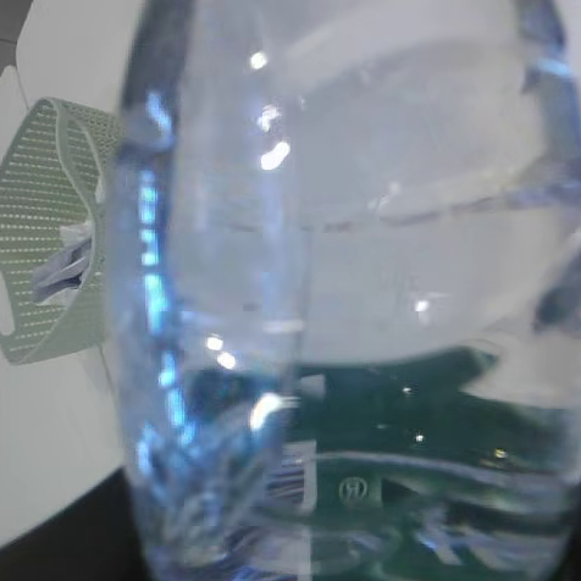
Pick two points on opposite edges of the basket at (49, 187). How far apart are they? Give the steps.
Physical size ≈ 20.5 cm
Edge pixels: (35, 362), (56, 100)
Apparent size = √((56 - 35)² + (362 - 100)²) = 263 px
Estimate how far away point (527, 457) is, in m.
0.091
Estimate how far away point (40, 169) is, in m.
0.510
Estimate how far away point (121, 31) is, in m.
0.534
